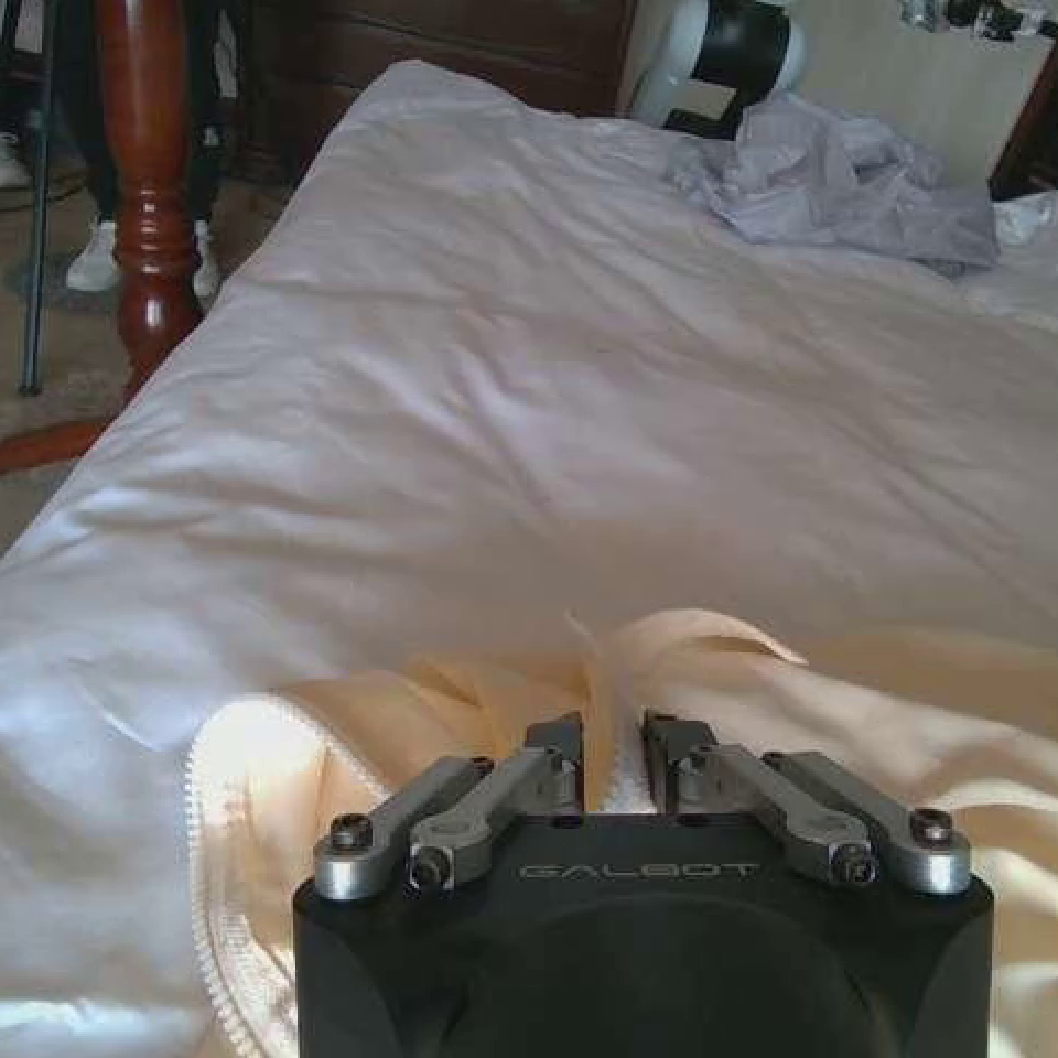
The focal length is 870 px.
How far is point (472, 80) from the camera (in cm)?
135.2
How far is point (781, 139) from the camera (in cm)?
105.2
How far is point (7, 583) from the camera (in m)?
0.37
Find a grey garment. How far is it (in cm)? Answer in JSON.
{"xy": [838, 186], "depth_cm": 103.9}
